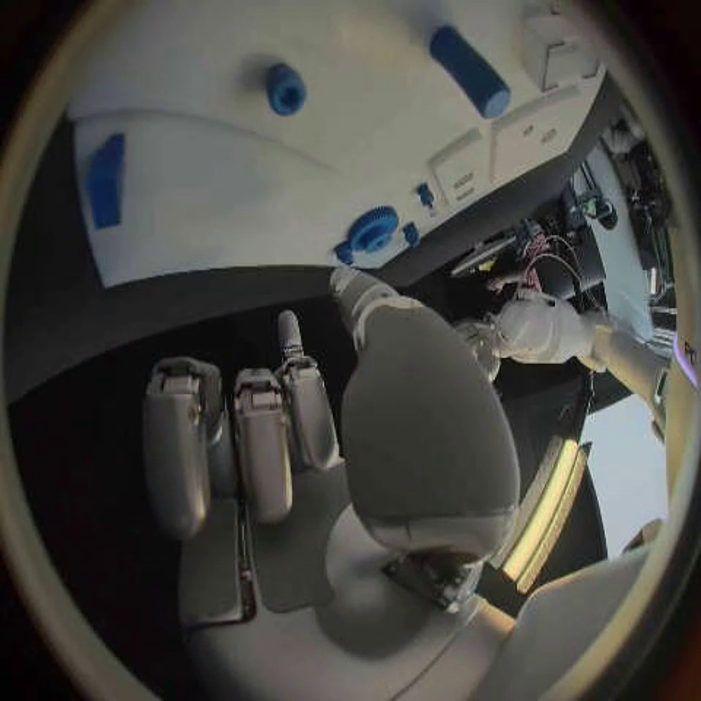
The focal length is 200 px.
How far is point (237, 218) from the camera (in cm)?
11.5
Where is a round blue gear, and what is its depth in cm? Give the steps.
Location: (371, 232)
Edges: (350, 246), (396, 215)
Size in pixels = sqrt((396 - 350)^2 + (246 - 215)^2) = 55 px
Physical size ≈ 5.9 cm
Depth = focal length * physical size / size in pixels = 200 * 5.9 / 55 = 21.5 cm
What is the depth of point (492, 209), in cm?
28.7
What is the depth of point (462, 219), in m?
0.30
